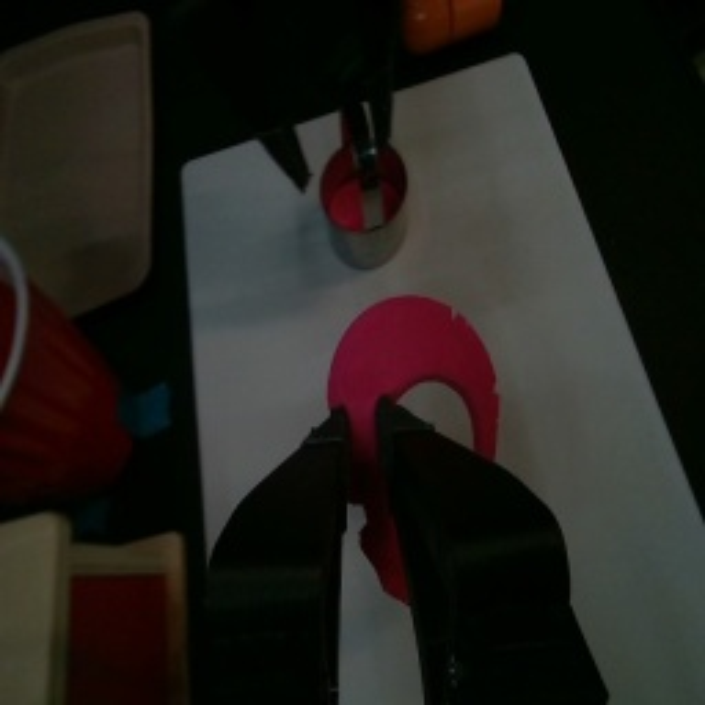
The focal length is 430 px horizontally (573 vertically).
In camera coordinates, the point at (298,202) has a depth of 324mm.
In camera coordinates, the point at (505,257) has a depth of 296mm.
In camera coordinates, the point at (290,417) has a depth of 279mm.
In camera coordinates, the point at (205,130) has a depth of 352mm.
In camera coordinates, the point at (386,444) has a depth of 120mm.
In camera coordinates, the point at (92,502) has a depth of 276mm.
